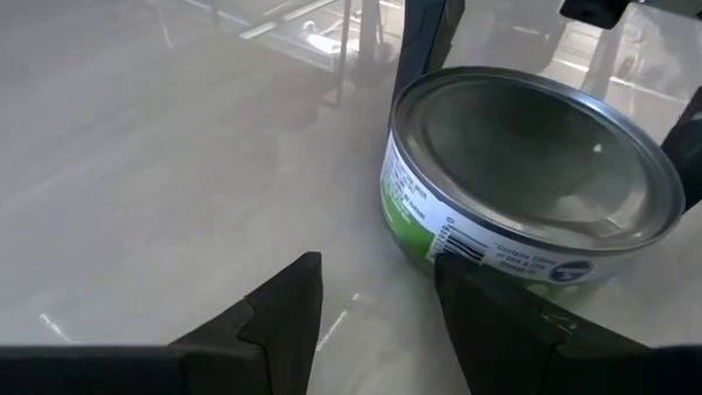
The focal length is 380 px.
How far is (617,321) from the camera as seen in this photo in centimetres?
11.8

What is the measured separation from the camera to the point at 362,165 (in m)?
0.156

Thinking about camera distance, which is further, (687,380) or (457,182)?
(457,182)

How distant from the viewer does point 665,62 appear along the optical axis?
27.6cm

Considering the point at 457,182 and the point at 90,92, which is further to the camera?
the point at 90,92

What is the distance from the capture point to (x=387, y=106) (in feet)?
0.626

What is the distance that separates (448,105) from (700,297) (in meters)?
0.111

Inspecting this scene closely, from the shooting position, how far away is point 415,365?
101mm

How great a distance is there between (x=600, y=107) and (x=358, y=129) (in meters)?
0.094

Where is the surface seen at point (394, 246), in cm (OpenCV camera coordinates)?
(1.5, 1.7, 12.7)

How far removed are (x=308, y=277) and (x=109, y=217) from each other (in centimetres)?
8.0

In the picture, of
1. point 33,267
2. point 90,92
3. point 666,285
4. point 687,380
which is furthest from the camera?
point 90,92

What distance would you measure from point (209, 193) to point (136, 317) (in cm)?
4.9

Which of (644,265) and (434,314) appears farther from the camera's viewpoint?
(644,265)

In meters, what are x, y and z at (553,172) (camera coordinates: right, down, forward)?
(0.054, -0.007, 0.101)

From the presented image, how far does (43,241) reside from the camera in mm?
114

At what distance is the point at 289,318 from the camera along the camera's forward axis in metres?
0.069

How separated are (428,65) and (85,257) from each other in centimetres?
13.1

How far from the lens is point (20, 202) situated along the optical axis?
12.3 cm

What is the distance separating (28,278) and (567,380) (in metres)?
0.133

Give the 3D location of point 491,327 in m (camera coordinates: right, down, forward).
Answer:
(0.029, 0.026, 0.076)

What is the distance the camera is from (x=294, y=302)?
7.4 cm

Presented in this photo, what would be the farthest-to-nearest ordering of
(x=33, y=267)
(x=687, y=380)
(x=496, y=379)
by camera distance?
1. (x=33, y=267)
2. (x=496, y=379)
3. (x=687, y=380)
